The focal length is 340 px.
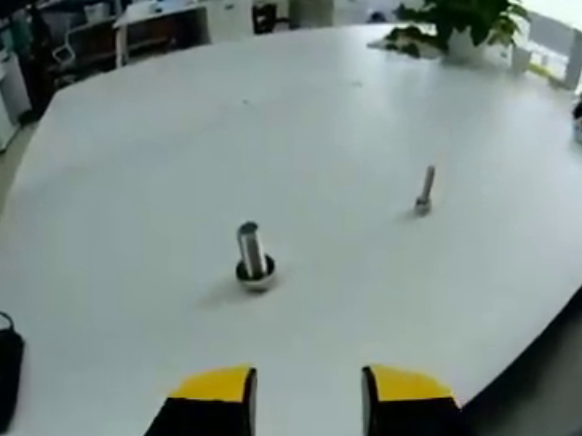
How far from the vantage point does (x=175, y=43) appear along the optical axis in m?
3.684

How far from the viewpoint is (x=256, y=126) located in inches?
21.14

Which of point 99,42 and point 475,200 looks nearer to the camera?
point 475,200

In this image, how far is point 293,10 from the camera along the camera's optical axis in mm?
3303

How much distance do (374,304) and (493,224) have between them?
0.191m

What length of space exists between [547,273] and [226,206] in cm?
38.0

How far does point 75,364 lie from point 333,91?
62.2 cm

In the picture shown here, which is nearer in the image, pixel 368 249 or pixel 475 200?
pixel 368 249

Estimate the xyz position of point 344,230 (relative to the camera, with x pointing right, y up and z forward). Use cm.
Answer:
(5.7, -1.4, 35.6)

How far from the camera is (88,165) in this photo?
0.489 metres

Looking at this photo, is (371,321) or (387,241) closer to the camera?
(371,321)

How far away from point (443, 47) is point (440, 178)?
0.555 meters

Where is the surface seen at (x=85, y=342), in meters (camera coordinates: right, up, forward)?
(-0.194, -0.116, 0.260)

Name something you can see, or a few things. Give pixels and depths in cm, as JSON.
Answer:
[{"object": "smaller bolt-like pin", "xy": [424, 192], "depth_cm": 36.9}, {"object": "white table", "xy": [170, 150], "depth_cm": 49.9}, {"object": "short threaded stud", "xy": [253, 253], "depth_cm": 27.7}, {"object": "potted plant", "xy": [470, 3], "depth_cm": 67.0}]

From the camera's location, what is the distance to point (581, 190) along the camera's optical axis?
393mm

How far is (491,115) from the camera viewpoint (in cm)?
57.3

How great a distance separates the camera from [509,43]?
0.774 metres

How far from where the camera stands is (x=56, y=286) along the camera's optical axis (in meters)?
0.308
